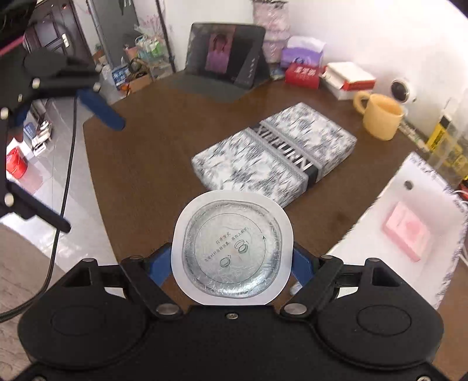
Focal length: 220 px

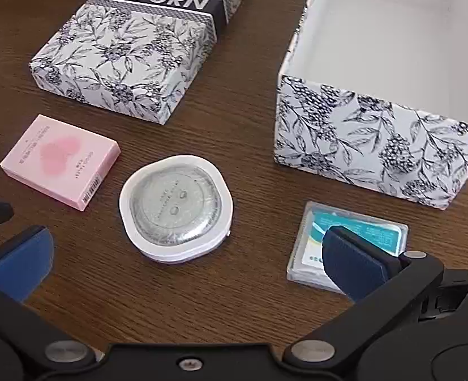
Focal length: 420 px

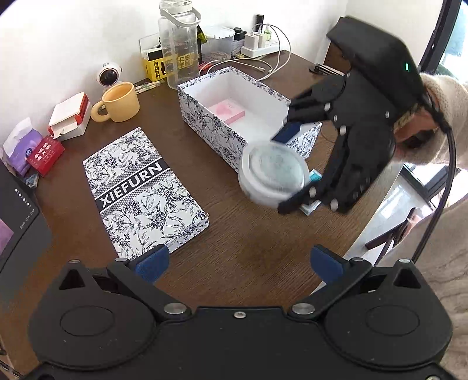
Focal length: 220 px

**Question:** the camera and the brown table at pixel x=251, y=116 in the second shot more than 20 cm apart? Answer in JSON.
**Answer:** {"estimate": true}

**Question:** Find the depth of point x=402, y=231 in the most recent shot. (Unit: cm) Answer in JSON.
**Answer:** {"estimate_cm": 70.0}

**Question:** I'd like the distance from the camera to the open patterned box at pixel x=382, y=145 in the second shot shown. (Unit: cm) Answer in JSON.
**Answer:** {"estimate_cm": 28.5}

